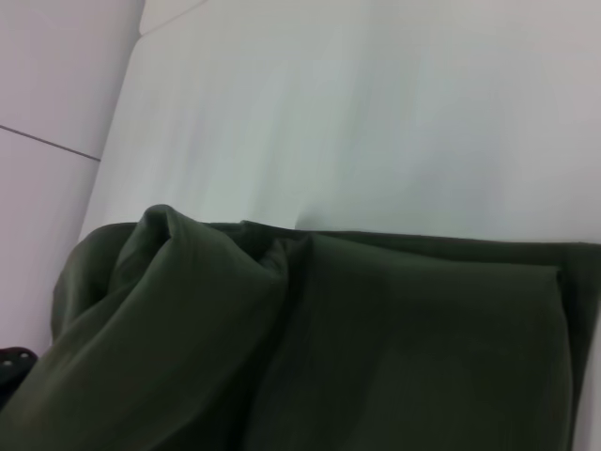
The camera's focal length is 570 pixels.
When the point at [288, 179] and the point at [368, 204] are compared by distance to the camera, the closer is the point at [368, 204].
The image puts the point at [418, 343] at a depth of 12 in.
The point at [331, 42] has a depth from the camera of 19 in.
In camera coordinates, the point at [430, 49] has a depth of 15 in.
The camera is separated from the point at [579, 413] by 10 in.
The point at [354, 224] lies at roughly 15 in from the camera.
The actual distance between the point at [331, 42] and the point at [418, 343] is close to 11 in.
